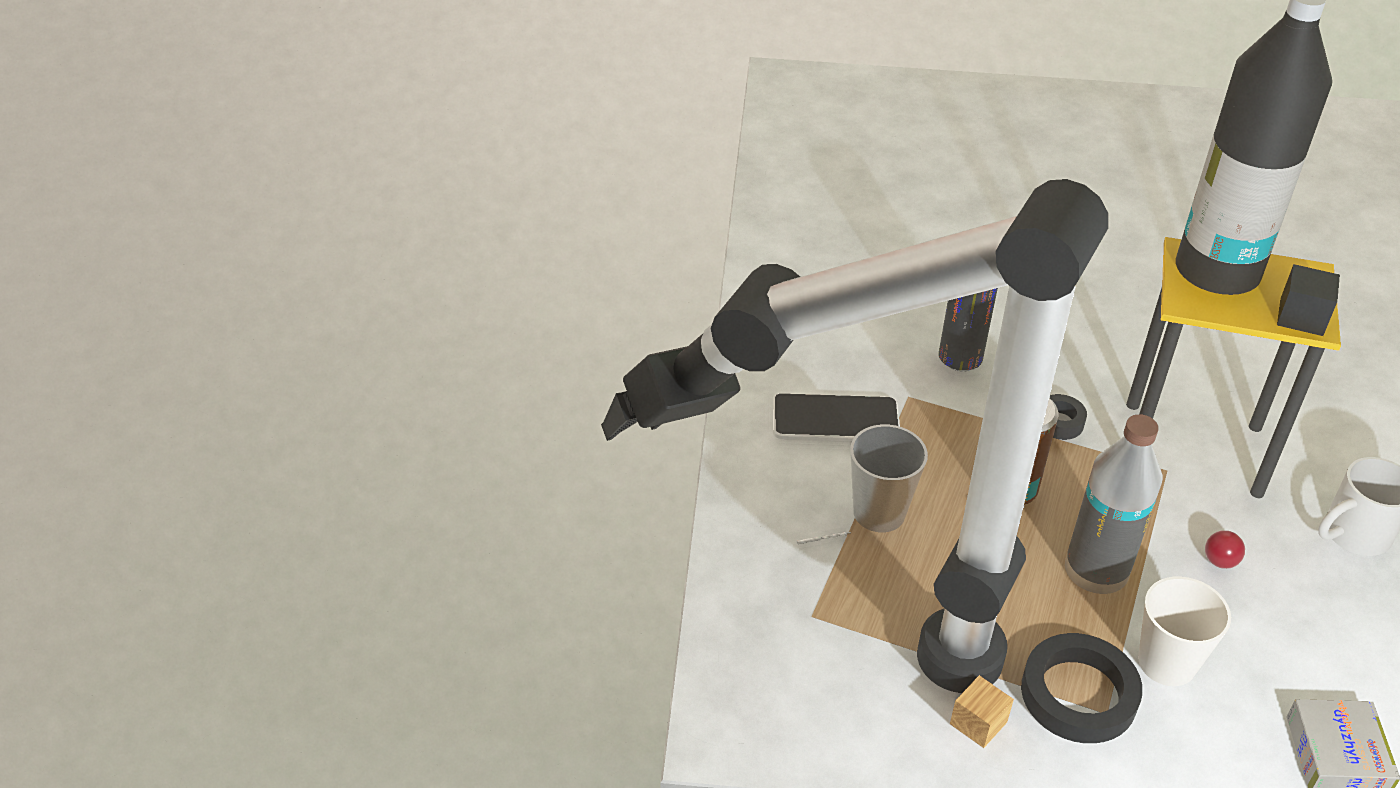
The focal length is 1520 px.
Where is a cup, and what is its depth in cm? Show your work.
Location: (1183, 619)
Edges: (1143, 671), (1206, 584)
Size in the image = √((1206 - 1143)² + (671 - 584)²) = 107 px
Physical size ≈ 10.4 cm
Depth = focal length × physical size / size in the image = 1520 × 10.4 / 107 = 147.7 cm
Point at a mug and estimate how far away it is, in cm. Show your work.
Location: (1361, 514)
Edges: (1348, 550), (1392, 462)
Size in the image = √((1392 - 1348)² + (550 - 462)²) = 98 px
Physical size ≈ 10.5 cm
Depth = focal length × physical size / size in the image = 1520 × 10.5 / 98 = 162.9 cm
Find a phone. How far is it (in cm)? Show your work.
Location: (830, 415)
Edges: (773, 415), (898, 420)
Size in the image = √((898 - 773)² + (420 - 415)²) = 125 px
Physical size ≈ 14.2 cm
Depth = focal length × physical size / size in the image = 1520 × 14.2 / 125 = 172.7 cm
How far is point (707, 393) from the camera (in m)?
1.39
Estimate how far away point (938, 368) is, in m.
1.80
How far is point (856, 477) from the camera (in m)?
1.57
